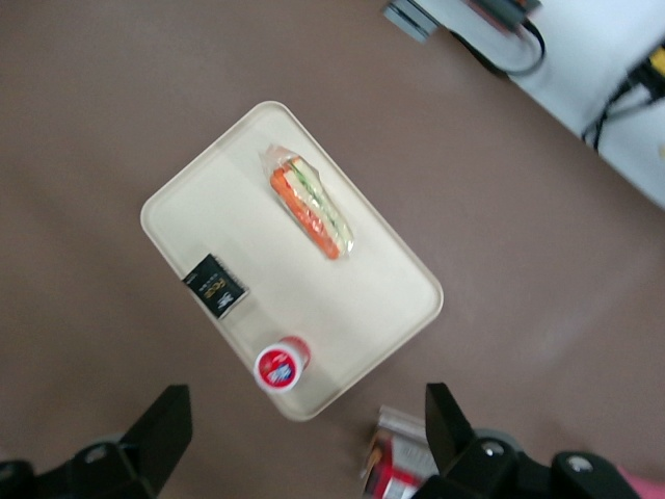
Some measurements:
(1) Between the point at 257,373 and the point at 432,173, which is at greater depth?
1: the point at 257,373
2: the point at 432,173
Solution: 2: the point at 432,173
(2) Say how far the point at 441,391 is from the point at 432,173.
1: 66.7 cm
2: 45.2 cm
Solution: 2: 45.2 cm
(3) how far is the point at 229,200 from the point at 94,161 in real life
1: 47.8 cm
2: 22.1 cm
Solution: 2: 22.1 cm
(4) Distance of the point at 94,161 from the lens?
1: 160.5 cm
2: 264.0 cm
3: 59.4 cm
4: 97.6 cm
Solution: 3: 59.4 cm
(5) does the point at 441,391 sit further than 6 cm away from the lens
1: No
2: Yes
Solution: 2: Yes
(6) Measure the straight-line distance from the point at 519,479 to the point at 471,173.
1: 24.0 cm
2: 11.6 cm
3: 49.6 cm
4: 102.5 cm
Solution: 3: 49.6 cm
(7) Tell me the depth offset from the point at 519,479 to the point at 229,200.
1: 48.0 cm
2: 71.6 cm
Solution: 1: 48.0 cm
